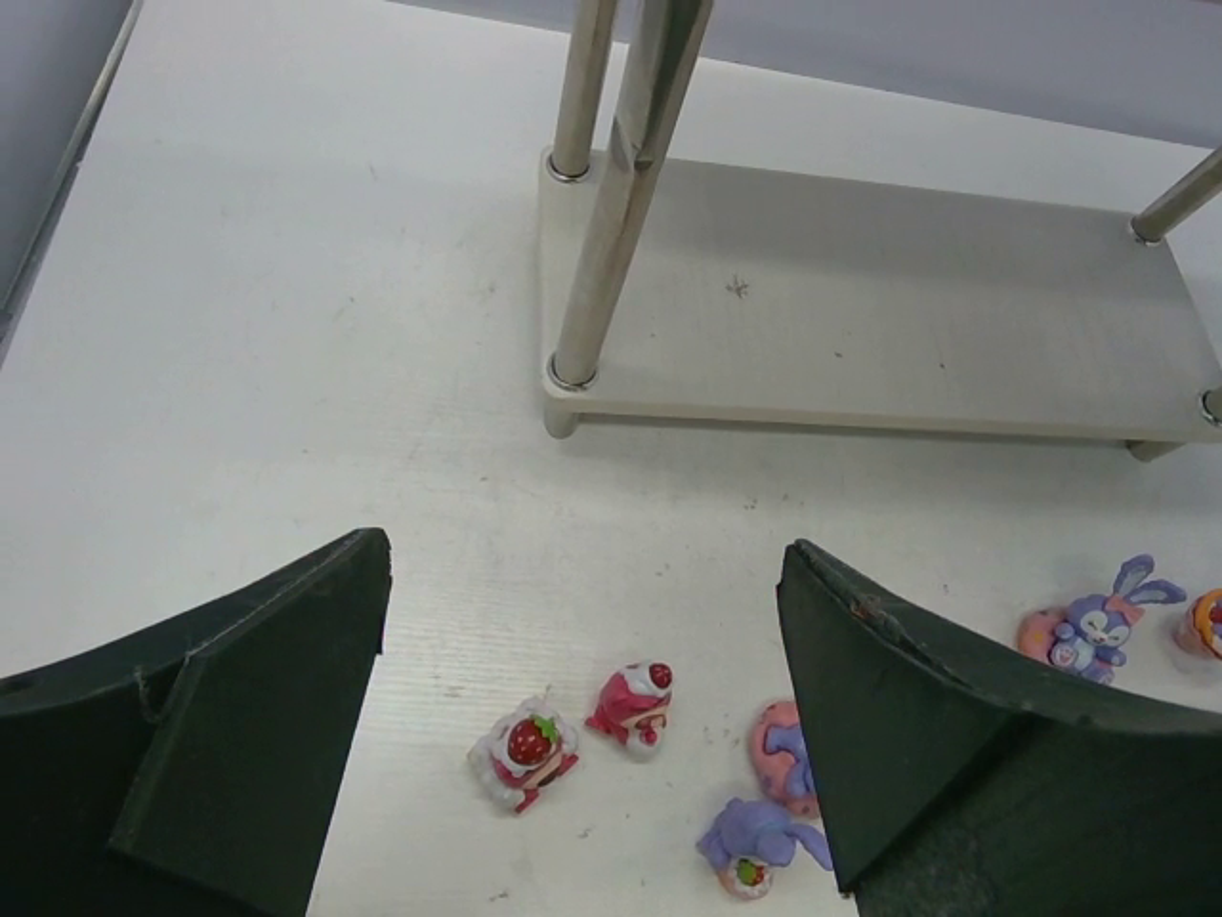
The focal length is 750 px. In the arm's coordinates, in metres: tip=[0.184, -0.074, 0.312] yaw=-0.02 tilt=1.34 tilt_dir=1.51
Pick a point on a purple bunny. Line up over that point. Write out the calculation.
Purple bunny: pixel (753, 839)
Where the gripper would land: (503, 719)
Gap right in the image ≈ 0.124 m
Gap up in the image ≈ -0.054 m
Image right, in the arm's axes = (cos(yaw), sin(yaw)) = (cos(-0.02), sin(-0.02)) = (1.000, -0.020)
Image up, in the arm's axes = (-sin(yaw), cos(yaw)) = (0.020, 1.000)
Move = gap right · image right + gap up · image up = 0.124 · (1.000, -0.020) + (-0.054) · (0.020, 1.000) = (0.123, -0.056) m
Target = tip + move = (0.184, -0.074) + (0.123, -0.056) = (0.307, -0.130) m
Distance to move = √(0.123² + (-0.056)²) = 0.135 m
Lined up to begin with (within 0.02 m)? 0.135 ≥ 0.02, so no
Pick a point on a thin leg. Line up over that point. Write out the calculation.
Thin leg: pixel (669, 39)
Where the gripper would land: (503, 719)
Gap right in the image ≈ 0.023 m
Gap up in the image ≈ 0.180 m
Image right, in the arm's axes = (cos(yaw), sin(yaw)) = (cos(-0.02), sin(-0.02)) = (1.000, -0.020)
Image up, in the arm's axes = (-sin(yaw), cos(yaw)) = (0.020, 1.000)
Move = gap right · image right + gap up · image up = 0.023 · (1.000, -0.020) + 0.180 · (0.020, 1.000) = (0.027, 0.180) m
Target = tip + move = (0.184, -0.074) + (0.027, 0.180) = (0.211, 0.106) m
Distance to move = √(0.027² + 0.180²) = 0.182 m
Lined up to begin with (within 0.02 m)? 0.182 ≥ 0.02, so no
